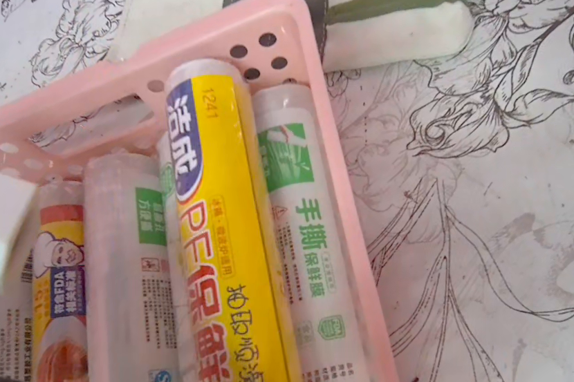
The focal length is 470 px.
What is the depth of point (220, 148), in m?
0.19
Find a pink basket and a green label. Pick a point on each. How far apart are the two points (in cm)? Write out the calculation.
Pink basket: at (262, 36), depth ~ 21.6 cm
Green label: at (285, 157), depth ~ 22.0 cm
Difference across the image ~ 5.3 cm
Depth difference = 22.0 - 21.6 = 0.4 cm
Straight-line distance = sqrt(difference across the image**2 + depth difference**2) = sqrt(5.3**2 + 0.4**2) = 5.3 cm
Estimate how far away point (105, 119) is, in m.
0.24
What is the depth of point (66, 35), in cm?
36.1
